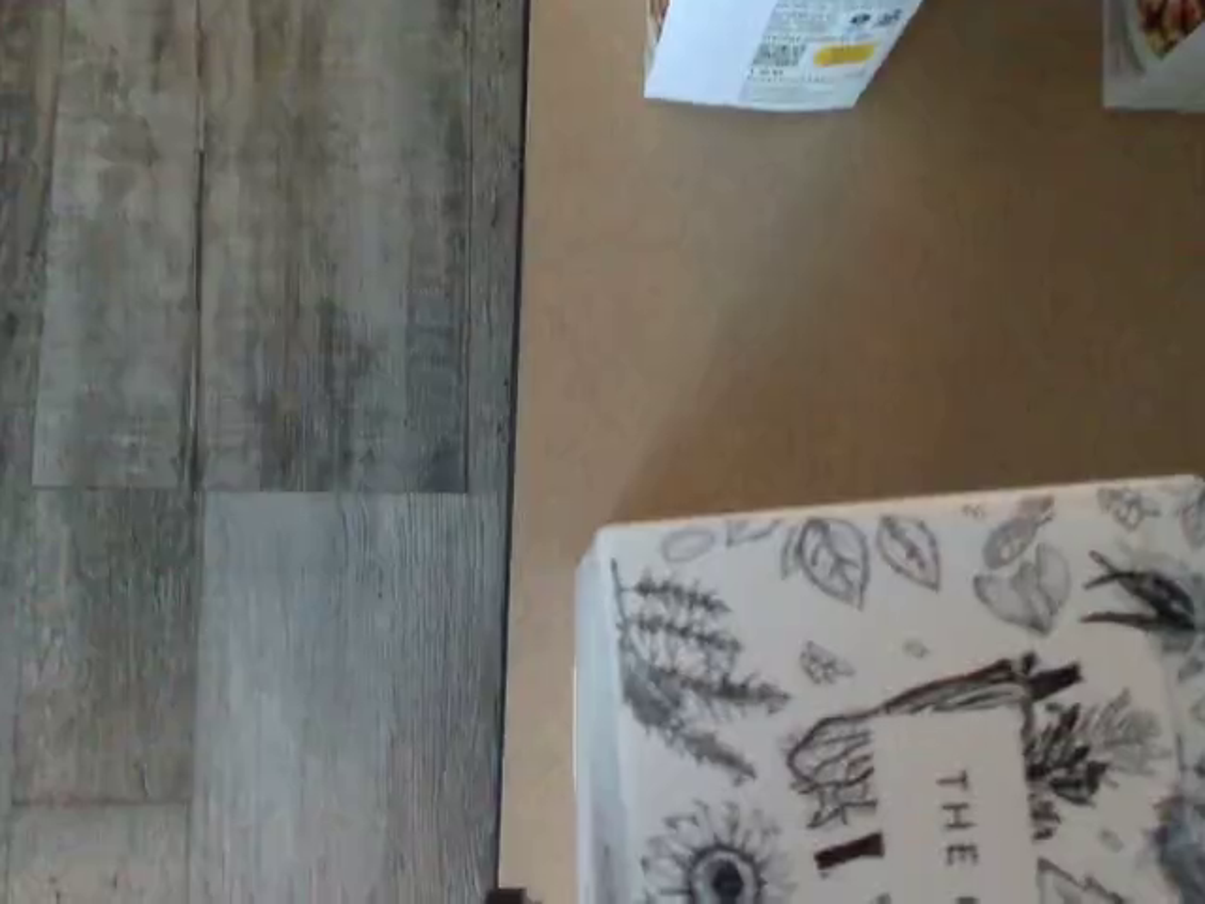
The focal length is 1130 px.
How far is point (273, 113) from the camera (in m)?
0.376
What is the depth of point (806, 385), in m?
0.303
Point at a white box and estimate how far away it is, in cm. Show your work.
Pixel: (755, 55)
Endpoints: (646, 55), (885, 55)
Size in the image = 885 − 646 = 239 px
Physical size ≈ 5.8 cm
Distance from the camera = focal length × physical size / size in the image = 1130 × 5.8 / 239 = 27.4 cm
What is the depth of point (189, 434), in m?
0.362
